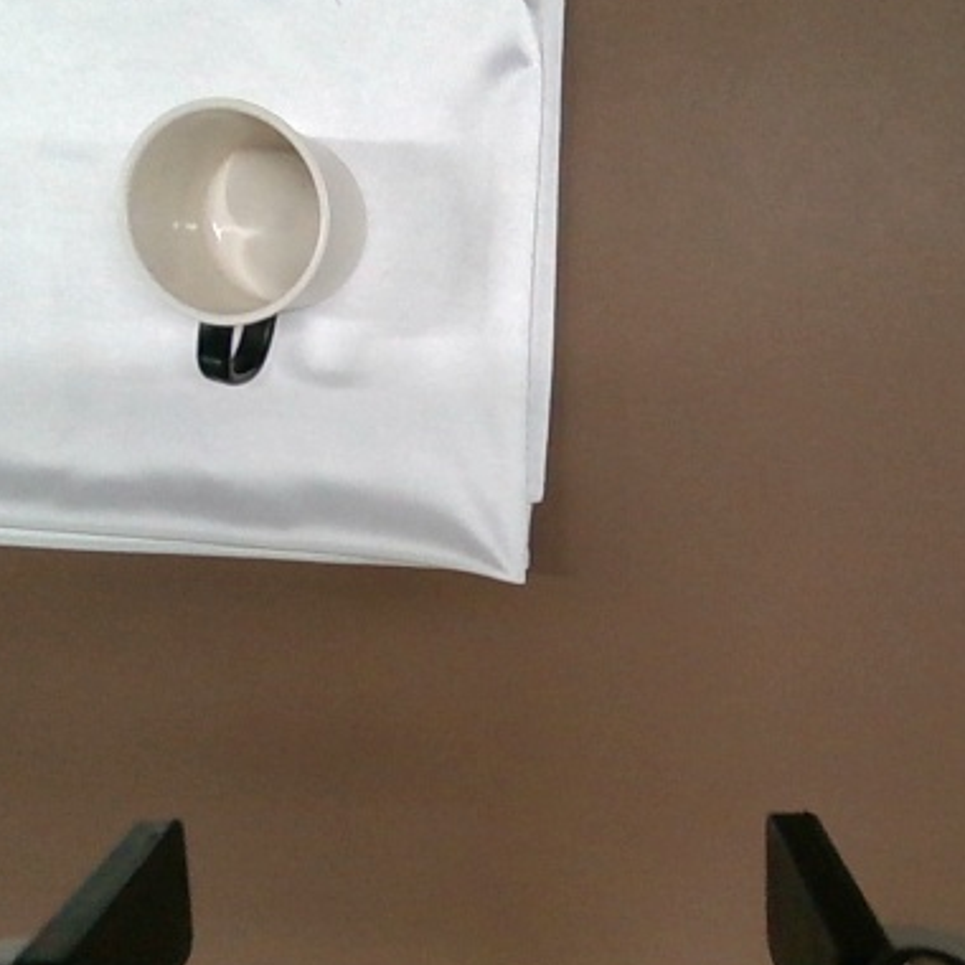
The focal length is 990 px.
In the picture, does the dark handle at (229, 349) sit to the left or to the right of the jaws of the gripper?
Left.
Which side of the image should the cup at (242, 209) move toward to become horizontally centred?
Right.
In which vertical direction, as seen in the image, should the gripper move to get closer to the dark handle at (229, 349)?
Up.
